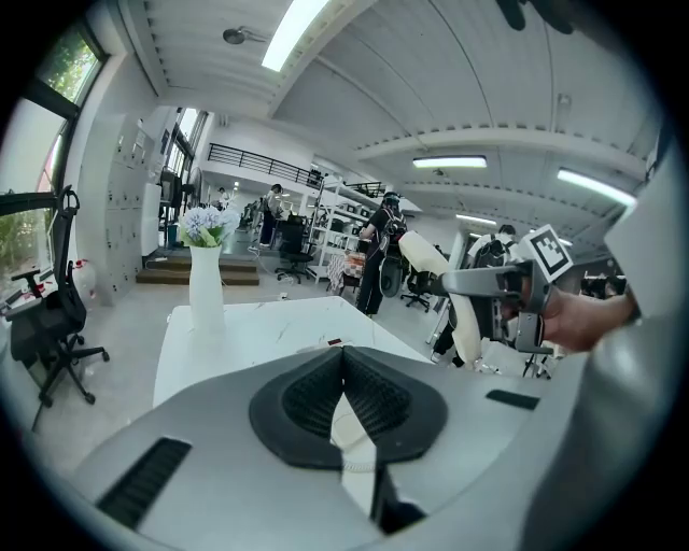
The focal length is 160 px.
[request] In this picture, how far from the camera is the spot at pixel (323, 272)?
[reply] about 3.14 metres
[request] From where the camera stands, is the spot at pixel (375, 128) or the spot at pixel (420, 308) closer?
[reply] the spot at pixel (375, 128)
[request] Tell me: the spot at pixel (352, 284) or the spot at pixel (201, 319), which is nearer the camera?
[reply] the spot at pixel (201, 319)
[request] Where along the depth axis is the spot at pixel (348, 292), counting from the camera?
[reply] about 3.06 metres
